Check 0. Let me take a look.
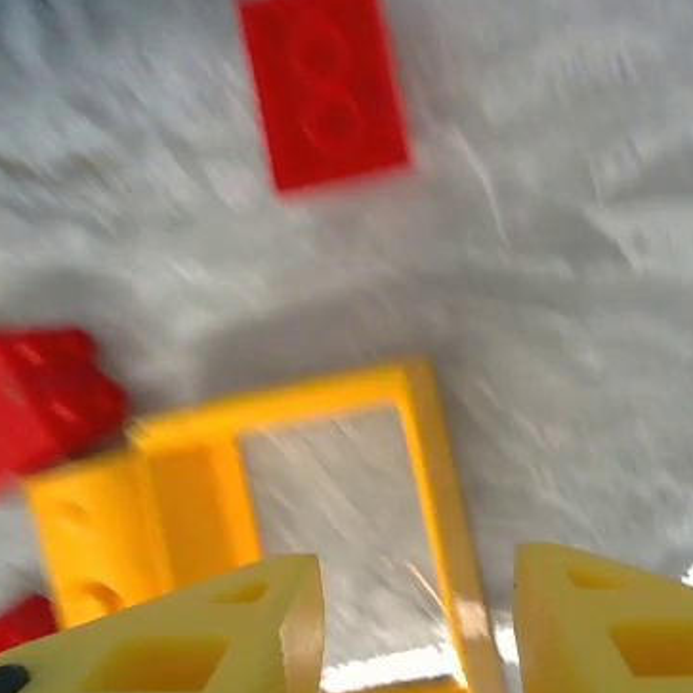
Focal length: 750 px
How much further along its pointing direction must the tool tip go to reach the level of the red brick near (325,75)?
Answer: 10.2 cm
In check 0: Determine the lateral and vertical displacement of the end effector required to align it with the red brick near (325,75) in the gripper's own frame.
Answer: left 1.9 cm, then up 4.7 cm
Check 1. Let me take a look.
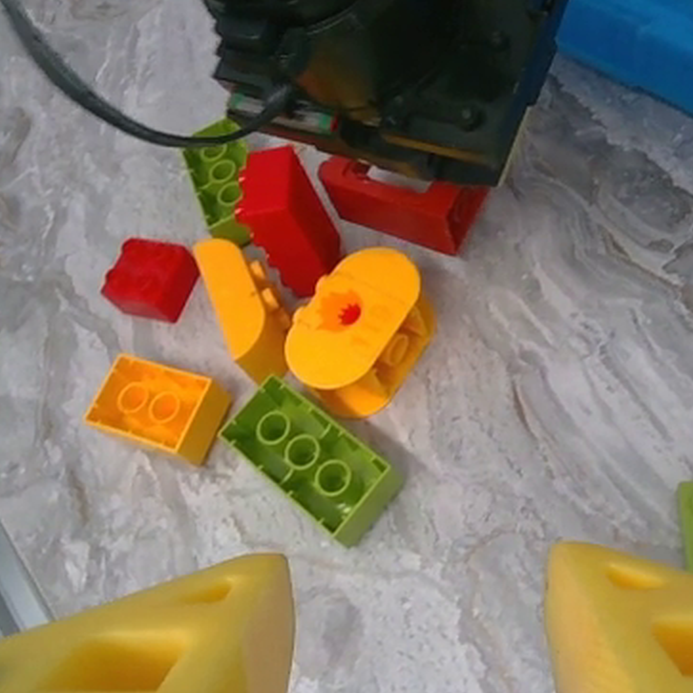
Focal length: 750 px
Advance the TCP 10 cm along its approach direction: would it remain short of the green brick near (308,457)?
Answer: yep
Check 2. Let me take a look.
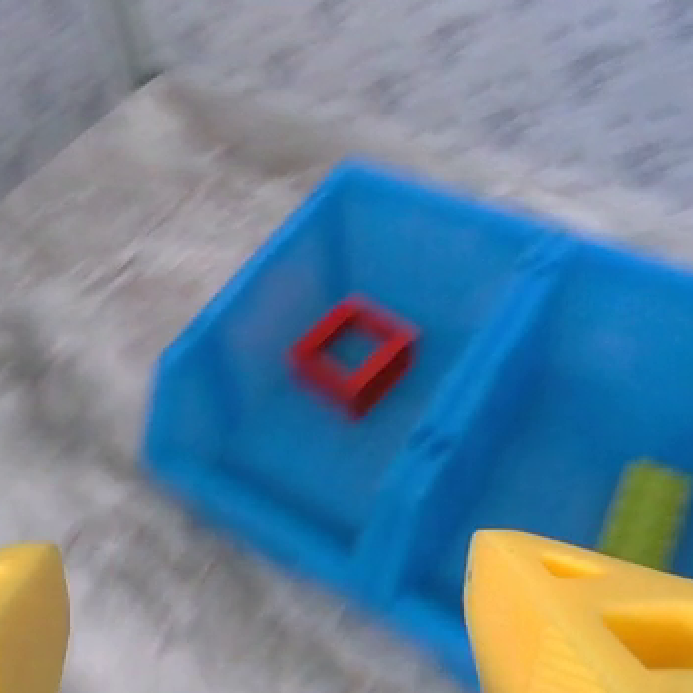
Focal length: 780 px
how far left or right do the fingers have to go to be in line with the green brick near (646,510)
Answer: right 21.6 cm
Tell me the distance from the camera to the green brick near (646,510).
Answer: 42.7 cm
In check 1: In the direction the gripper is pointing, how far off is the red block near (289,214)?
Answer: 19.9 cm
